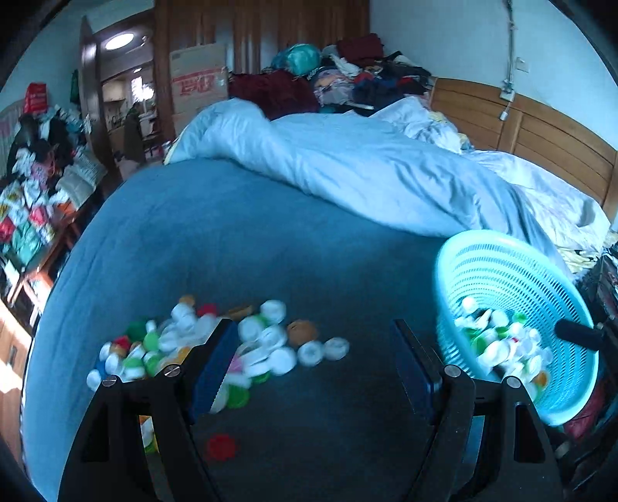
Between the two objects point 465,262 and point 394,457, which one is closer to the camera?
point 394,457

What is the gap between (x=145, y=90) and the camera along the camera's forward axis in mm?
2476

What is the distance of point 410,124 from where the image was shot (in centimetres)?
105.3

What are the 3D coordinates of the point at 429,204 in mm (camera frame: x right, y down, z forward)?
(310, -147, 547)

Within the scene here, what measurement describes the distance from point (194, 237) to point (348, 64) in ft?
5.673

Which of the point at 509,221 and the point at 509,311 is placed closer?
the point at 509,311

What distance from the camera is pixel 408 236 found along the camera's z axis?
52.5 centimetres

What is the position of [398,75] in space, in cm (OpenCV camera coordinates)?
(61.0, -127.6, 117.9)

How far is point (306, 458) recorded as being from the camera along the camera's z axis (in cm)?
18.4

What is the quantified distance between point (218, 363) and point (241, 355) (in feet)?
0.631

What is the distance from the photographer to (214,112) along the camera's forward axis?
3.117ft

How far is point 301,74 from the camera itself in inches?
52.48

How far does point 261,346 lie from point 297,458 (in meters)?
0.141

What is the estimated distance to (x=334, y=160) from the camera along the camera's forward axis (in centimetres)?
66.8

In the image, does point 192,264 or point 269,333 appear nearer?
point 269,333

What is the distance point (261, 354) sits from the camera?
0.855ft

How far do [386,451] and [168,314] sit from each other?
364 millimetres

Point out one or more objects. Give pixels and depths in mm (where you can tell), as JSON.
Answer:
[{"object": "light blue mesh basket", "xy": [518, 270]}, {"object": "pale blue duvet", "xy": [348, 162], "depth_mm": 660}, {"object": "bed", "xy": [240, 239], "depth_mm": 491}, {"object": "wooden headboard", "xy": [541, 131]}, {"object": "single red cap", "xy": [221, 447], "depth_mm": 185}]
